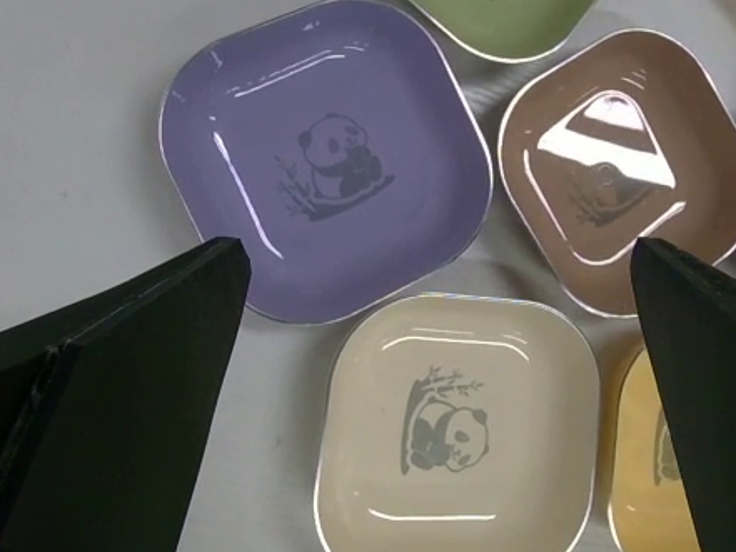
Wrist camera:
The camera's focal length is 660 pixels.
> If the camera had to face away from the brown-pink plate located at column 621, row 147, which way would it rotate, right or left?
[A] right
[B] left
B
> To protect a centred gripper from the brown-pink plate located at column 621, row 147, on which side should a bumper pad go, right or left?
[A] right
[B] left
A
